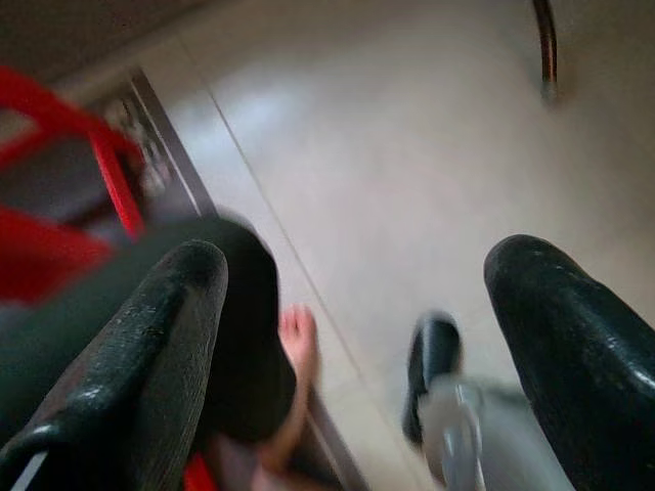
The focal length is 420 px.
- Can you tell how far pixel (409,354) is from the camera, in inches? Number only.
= 25.7
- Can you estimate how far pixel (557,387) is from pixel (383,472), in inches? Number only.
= 25.5
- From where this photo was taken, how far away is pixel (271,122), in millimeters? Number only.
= 753
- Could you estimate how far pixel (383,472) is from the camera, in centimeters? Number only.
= 62.7
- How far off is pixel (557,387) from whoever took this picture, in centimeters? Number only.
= 7.0
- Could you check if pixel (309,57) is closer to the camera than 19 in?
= no
